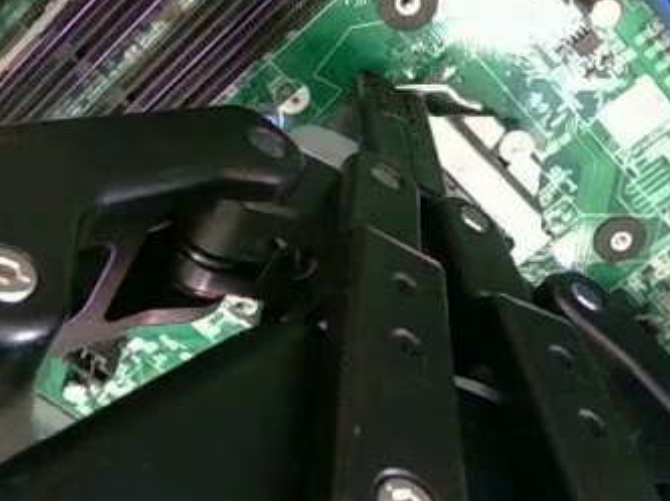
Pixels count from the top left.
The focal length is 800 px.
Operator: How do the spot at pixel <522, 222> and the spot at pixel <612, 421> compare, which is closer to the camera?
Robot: the spot at pixel <612, 421>
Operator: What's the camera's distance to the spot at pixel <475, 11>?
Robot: 15.5 cm
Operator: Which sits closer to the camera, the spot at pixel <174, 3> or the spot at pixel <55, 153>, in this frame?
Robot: the spot at pixel <55, 153>
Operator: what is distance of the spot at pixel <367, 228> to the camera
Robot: 10.1 cm
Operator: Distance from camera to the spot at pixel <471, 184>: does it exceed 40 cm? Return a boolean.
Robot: false
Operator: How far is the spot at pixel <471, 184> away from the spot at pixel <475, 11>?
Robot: 3.7 cm
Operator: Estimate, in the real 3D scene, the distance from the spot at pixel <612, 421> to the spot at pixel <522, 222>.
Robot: 9.0 cm
